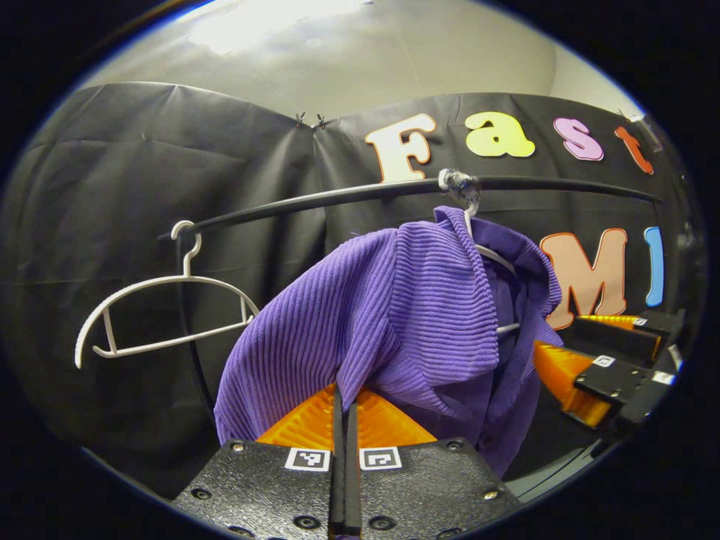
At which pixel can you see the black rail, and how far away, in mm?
(316,199), 232 mm

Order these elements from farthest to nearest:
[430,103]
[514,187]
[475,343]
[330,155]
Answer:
1. [330,155]
2. [430,103]
3. [514,187]
4. [475,343]

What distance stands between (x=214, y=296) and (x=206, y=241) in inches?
5.97

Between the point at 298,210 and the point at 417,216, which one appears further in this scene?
the point at 417,216

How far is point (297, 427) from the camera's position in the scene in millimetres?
82

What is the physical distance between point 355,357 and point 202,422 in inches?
24.34

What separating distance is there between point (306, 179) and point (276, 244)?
13.73 inches

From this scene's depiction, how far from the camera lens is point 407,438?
75mm

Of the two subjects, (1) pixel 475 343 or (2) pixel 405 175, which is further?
(2) pixel 405 175

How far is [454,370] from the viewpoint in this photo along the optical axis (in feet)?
0.38

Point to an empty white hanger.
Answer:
(167, 309)

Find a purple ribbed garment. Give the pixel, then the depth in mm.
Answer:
(406,316), 133 mm

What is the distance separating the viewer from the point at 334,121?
2.945 feet

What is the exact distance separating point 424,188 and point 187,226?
12.00 inches

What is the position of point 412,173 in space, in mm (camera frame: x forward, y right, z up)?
(680, 168, 340)

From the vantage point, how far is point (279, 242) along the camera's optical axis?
2.197ft

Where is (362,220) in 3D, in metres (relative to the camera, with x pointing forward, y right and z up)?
(0.764, 0.010, 0.184)

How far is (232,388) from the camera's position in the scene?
0.11m

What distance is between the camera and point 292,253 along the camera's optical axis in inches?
27.82

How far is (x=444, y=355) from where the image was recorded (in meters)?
0.12
